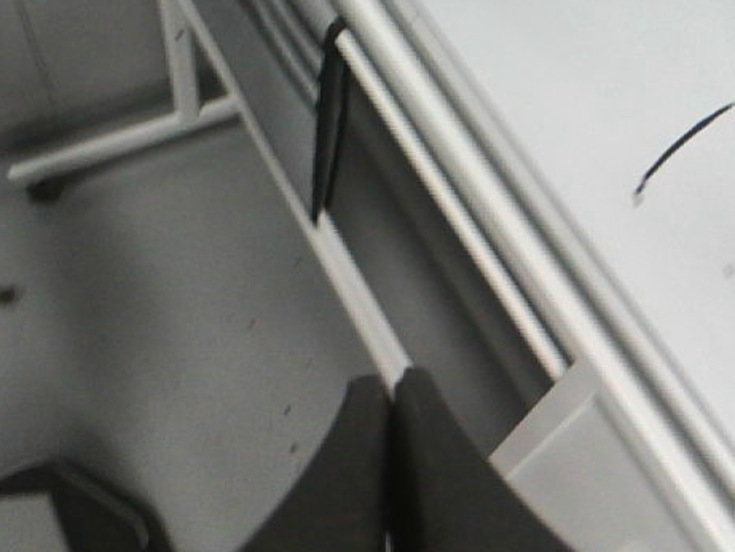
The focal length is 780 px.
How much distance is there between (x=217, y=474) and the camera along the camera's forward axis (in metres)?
1.091

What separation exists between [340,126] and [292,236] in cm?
61.3

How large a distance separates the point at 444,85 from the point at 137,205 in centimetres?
89.2

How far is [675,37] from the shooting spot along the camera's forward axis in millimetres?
279

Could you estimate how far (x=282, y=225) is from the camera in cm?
126.5

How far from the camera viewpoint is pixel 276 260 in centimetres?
123.8

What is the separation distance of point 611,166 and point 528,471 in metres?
0.295

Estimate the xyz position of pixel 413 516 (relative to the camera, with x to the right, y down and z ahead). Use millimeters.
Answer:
(5, 25, 83)

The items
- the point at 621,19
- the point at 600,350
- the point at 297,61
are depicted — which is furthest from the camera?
the point at 297,61

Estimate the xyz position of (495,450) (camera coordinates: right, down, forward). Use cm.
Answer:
(9.7, 13.1, 60.0)

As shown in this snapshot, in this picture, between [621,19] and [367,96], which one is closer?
[621,19]

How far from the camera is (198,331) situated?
1176 millimetres

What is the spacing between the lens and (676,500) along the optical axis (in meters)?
0.395

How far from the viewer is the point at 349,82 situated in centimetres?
60.3

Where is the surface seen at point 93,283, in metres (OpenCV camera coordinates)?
(-0.409, 0.009, 1.194)

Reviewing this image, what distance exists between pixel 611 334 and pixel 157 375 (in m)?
0.854

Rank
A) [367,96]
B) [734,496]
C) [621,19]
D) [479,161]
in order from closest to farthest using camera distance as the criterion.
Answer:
[621,19]
[734,496]
[479,161]
[367,96]

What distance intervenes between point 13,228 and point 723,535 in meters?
1.118

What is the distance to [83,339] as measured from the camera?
45.42 inches

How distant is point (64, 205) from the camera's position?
4.085ft

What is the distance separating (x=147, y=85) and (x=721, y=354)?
1069mm

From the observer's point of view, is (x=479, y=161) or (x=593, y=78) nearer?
(x=593, y=78)

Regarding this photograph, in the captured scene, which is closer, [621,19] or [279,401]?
[621,19]
